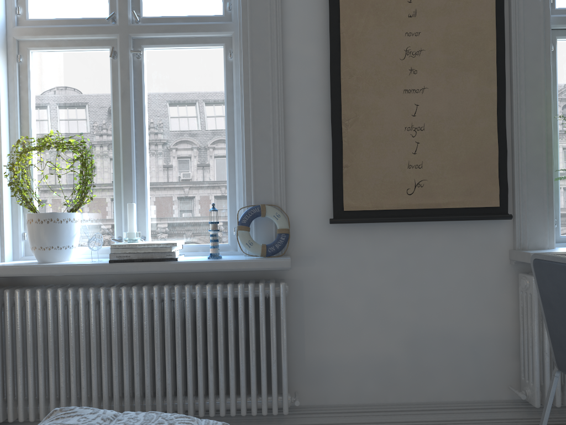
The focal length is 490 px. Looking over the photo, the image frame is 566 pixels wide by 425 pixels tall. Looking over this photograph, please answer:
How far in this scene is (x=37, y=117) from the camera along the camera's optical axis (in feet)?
7.42

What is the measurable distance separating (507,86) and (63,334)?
7.09 ft

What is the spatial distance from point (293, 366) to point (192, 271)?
63 centimetres

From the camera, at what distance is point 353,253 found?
84.8 inches

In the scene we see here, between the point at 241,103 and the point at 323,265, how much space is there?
2.61 ft

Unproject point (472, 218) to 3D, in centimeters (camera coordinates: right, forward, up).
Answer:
(82, 211, 1)

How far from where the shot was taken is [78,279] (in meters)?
2.15

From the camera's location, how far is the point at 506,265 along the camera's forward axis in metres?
2.16

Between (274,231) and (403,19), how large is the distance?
1064 mm

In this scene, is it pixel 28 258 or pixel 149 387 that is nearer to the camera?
pixel 149 387

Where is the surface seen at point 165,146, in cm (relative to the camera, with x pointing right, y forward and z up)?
(-54, 227, 34)

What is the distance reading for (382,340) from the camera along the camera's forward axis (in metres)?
2.16

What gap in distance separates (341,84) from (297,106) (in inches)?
8.3

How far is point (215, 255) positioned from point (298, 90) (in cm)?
80

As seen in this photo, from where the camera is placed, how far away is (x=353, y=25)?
2.10m

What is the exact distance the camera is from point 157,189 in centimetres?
227

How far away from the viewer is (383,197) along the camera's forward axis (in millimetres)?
2125

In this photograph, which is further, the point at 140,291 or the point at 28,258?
the point at 28,258

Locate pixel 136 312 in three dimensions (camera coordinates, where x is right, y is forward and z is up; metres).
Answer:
(-0.60, 2.00, -0.37)

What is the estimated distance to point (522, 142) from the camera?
2.14 meters
